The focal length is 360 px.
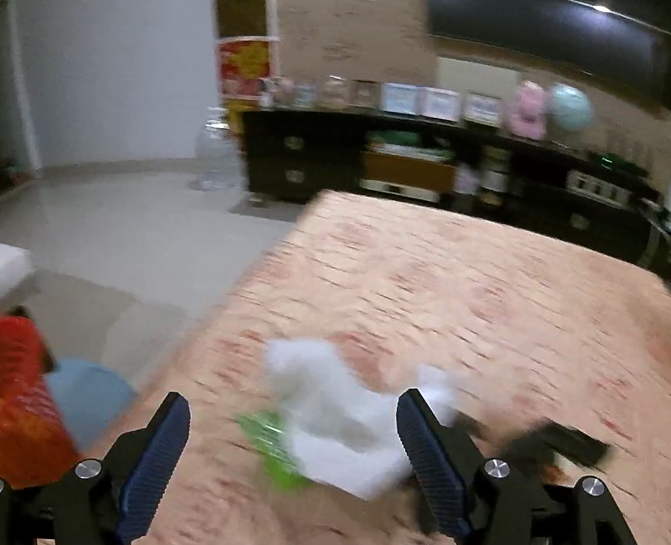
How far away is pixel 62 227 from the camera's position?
5.061 feet

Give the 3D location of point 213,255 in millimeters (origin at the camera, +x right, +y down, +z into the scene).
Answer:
(-433, -66, 1243)

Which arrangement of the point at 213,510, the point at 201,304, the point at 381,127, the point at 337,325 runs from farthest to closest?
the point at 381,127 > the point at 201,304 > the point at 337,325 > the point at 213,510

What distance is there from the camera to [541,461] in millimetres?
164

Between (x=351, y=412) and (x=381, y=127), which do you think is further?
(x=381, y=127)

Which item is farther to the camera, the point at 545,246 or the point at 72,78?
the point at 72,78

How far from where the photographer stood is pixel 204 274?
1.139 metres

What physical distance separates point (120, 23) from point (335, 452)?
8.889 ft

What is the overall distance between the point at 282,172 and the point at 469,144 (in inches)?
30.29

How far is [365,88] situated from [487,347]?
3.999 feet

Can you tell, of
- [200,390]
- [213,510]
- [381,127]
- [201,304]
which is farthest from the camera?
[381,127]

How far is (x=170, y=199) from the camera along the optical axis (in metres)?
1.720

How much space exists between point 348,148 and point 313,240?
3.148ft

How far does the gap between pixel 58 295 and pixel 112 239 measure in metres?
0.407

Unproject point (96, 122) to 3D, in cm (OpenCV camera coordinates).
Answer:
(-177.2, -121.5, 215.9)

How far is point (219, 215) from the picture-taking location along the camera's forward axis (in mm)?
1526

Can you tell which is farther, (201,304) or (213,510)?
(201,304)

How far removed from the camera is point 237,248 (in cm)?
128.0

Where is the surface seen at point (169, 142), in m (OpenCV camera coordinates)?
(-1.062, -0.884, 2.095)

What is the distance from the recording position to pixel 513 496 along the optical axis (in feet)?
0.200

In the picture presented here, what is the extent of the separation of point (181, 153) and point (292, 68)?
3.144 ft

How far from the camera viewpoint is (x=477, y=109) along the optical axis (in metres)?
1.153

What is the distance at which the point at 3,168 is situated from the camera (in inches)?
100.95
